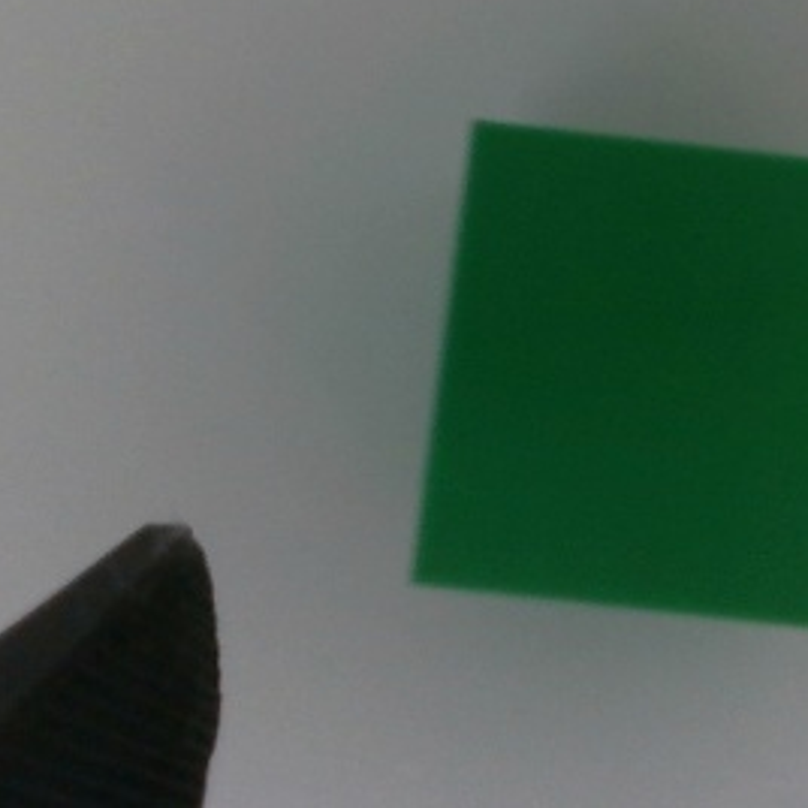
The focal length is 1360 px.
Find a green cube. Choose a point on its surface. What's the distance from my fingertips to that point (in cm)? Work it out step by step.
Where the fingertips would meet: at (631, 626), depth ≈ 11.9 cm
Green cube: at (658, 462), depth ≈ 14.4 cm
Ahead = object depth − fingertip depth = 14.4 − 11.9 = 2.5 cm
Right of the fingertips ≈ 0.4 cm
Down from the fingertips ≈ -1.0 cm
Distance = √(ahead² + right² + down²) = √(2.5² + 0.4² + (-1.0)²) = 2.7 cm
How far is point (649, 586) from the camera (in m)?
0.145
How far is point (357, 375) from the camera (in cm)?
19.1
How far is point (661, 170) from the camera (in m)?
0.146
